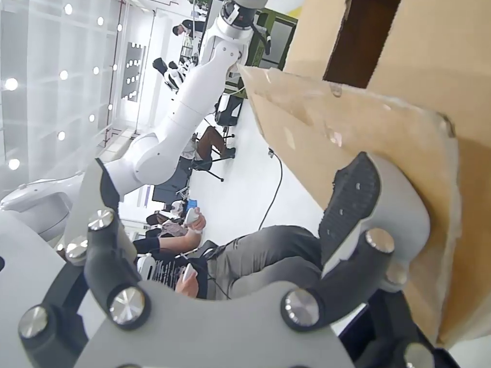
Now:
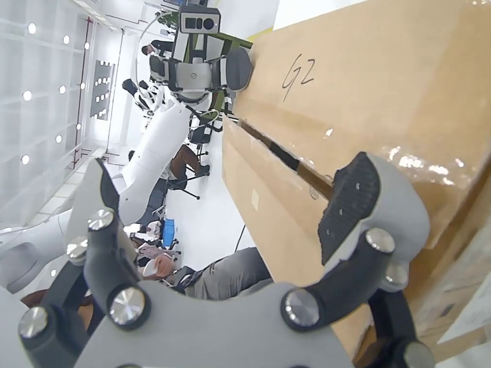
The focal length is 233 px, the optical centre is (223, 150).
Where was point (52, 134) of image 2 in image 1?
[86, 113]
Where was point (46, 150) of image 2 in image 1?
[80, 128]
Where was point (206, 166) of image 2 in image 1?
[232, 149]
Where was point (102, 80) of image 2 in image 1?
[133, 62]
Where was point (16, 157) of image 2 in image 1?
[53, 133]
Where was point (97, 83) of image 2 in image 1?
[128, 65]
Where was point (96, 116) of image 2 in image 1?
[127, 97]
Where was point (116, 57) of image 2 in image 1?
[147, 39]
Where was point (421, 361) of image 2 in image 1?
on the gripper
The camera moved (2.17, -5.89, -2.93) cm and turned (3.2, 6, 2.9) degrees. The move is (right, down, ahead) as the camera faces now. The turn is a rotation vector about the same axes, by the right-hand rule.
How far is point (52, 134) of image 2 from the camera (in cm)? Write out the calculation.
In image 1: (86, 113)
Lens distortion: small
Without the rotation = (86, 113) rotated by (-3.2, -6, -2.9) degrees = (50, 132)
Parallax in x = 50 - 52 = -2 px, too small to triangulate
Estimated depth ≈ 548.1 cm
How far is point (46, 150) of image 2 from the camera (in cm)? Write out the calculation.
In image 1: (80, 128)
Lens distortion: small
Without the rotation = (80, 128) rotated by (-3.2, -6, -2.9) degrees = (44, 148)
Parallax in x = 44 - 46 = -2 px, too small to triangulate
Estimated depth ≈ 535.1 cm
